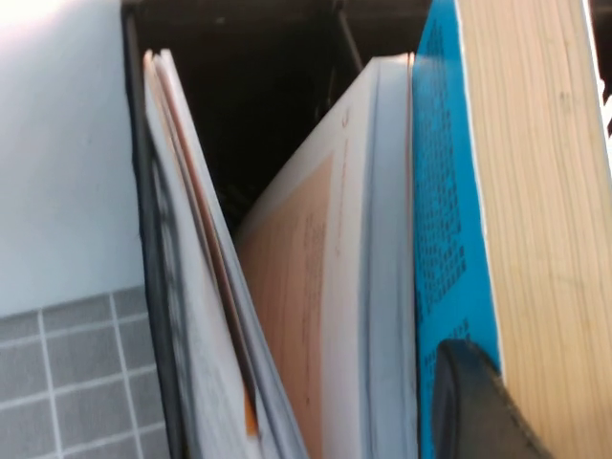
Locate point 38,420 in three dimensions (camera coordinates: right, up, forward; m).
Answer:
(-0.186, -0.129, 0.410)

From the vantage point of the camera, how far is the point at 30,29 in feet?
0.776

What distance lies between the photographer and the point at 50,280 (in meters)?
0.422

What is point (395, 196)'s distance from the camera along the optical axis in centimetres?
17.5

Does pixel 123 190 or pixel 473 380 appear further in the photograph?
pixel 123 190

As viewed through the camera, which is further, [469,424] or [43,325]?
[43,325]

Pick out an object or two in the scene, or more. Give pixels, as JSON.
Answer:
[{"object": "black stand", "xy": [152, 278]}, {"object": "white book", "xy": [336, 286]}]

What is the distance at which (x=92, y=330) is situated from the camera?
1.486ft

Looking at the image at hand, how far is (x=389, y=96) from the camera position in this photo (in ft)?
0.577

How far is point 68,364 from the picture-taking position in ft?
1.426

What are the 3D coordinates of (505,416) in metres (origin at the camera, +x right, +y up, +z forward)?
(0.029, -0.025, 0.082)

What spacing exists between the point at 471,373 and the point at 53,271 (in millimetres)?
376

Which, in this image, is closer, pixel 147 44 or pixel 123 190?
pixel 147 44

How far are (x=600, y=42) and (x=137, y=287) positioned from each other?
1.225 feet

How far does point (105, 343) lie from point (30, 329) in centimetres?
5.6

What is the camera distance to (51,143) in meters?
0.300

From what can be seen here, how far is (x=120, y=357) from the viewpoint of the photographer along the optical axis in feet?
1.465

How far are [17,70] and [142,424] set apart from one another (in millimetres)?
271
